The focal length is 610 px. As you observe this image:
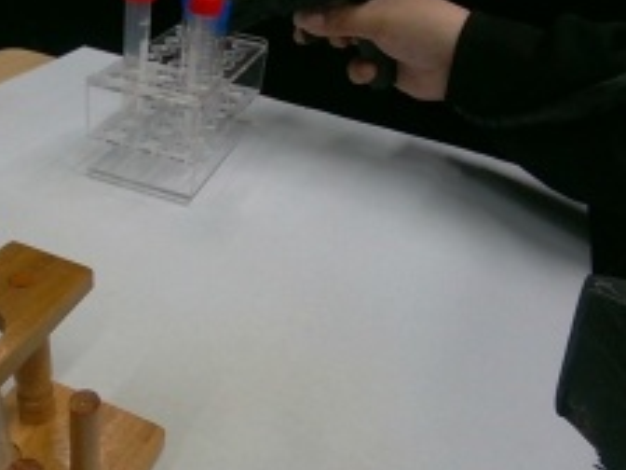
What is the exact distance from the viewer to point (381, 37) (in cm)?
45.5

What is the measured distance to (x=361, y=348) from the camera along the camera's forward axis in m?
0.33

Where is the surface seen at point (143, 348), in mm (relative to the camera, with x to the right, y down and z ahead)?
(-84, 57, 293)

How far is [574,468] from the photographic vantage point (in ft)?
0.97

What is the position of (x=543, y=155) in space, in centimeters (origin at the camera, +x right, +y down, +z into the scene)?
(15.2, -5.3, 44.7)

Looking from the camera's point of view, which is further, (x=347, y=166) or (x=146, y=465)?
(x=347, y=166)

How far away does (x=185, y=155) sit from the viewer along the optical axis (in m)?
0.41

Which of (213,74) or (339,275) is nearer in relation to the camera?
(339,275)

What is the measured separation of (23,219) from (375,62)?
0.28 meters

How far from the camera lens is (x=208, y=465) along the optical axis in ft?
0.81

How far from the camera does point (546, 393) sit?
0.33 m

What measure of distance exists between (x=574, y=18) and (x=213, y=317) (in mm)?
311

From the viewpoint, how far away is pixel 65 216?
0.37 metres

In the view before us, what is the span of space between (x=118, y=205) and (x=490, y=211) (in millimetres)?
276

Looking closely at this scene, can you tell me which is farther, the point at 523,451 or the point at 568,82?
the point at 568,82

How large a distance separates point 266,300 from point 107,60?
1.264 ft

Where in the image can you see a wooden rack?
[32,451]

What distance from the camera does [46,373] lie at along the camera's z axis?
212mm
